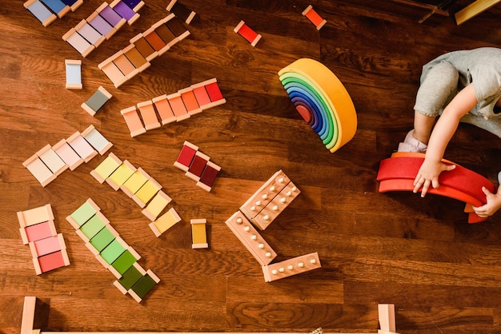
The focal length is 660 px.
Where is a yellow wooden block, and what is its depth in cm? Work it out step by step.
Pixel: (165, 222)
Opposite edges: (153, 231), (177, 212)
Span in pixels = √((177 - 153)² + (231 - 212)²) = 31 px
Real span ≈ 9.0 cm
Distance from the camera = focal length × real span / span in pixels = 660 × 9.0 / 31 = 191.6 cm
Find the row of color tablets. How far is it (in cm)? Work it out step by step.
Pixel: (172, 107)
Opposite edges: (126, 122), (220, 90)
Span in pixels = √((220 - 126)² + (122 - 90)²) = 99 px
Real span ≈ 30.5 cm
Distance from the camera = focal length × real span / span in pixels = 660 × 30.5 / 99 = 203.3 cm
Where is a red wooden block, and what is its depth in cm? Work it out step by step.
Pixel: (186, 156)
Opposite edges: (180, 168), (192, 144)
Span in pixels = √((192 - 180)² + (168 - 144)²) = 27 px
Real span ≈ 8.4 cm
Distance from the camera = focal length × real span / span in pixels = 660 × 8.4 / 27 = 205.3 cm
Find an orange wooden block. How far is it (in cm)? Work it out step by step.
Pixel: (133, 121)
Opposite edges: (126, 108), (139, 133)
Span in pixels = √((139 - 126)² + (133 - 108)²) = 28 px
Real span ≈ 8.6 cm
Distance from the camera = focal length × real span / span in pixels = 660 × 8.6 / 28 = 202.7 cm
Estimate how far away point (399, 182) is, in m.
2.04
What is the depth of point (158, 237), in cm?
197.3
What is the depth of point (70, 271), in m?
1.91
